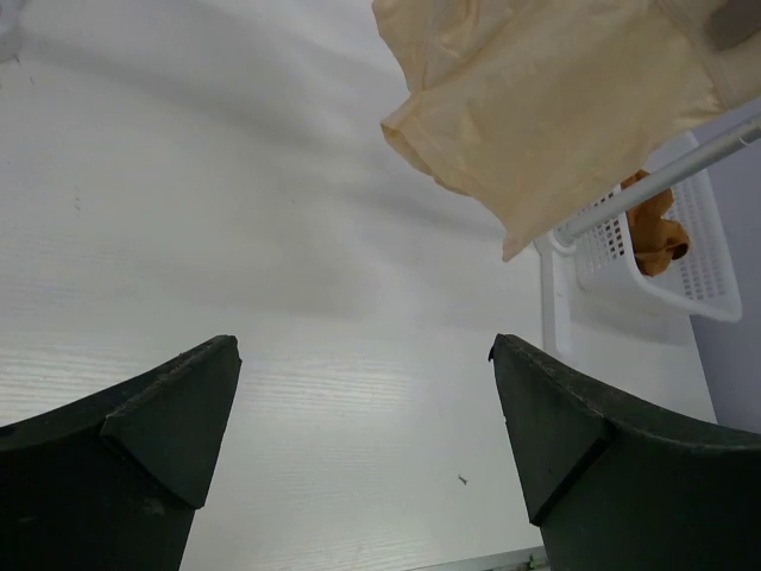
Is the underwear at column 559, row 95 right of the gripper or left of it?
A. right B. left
A.
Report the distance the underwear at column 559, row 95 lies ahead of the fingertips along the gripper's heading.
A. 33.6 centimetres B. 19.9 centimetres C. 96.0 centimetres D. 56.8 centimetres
B.
